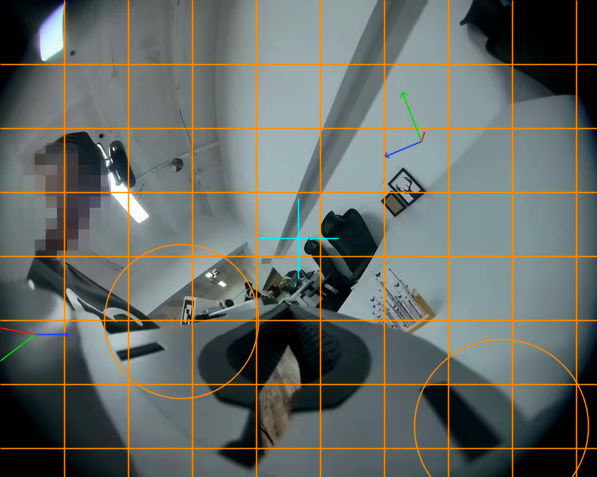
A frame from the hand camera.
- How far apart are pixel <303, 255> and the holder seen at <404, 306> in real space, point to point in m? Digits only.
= 1.90
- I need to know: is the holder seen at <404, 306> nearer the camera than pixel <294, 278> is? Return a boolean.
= True
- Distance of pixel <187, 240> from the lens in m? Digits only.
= 2.38
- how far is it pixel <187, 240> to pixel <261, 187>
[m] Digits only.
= 2.01
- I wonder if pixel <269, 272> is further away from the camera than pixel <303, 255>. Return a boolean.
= True
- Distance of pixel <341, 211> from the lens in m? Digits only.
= 1.17
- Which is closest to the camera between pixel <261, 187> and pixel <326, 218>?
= pixel <326, 218>
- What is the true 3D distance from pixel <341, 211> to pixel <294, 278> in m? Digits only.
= 1.27
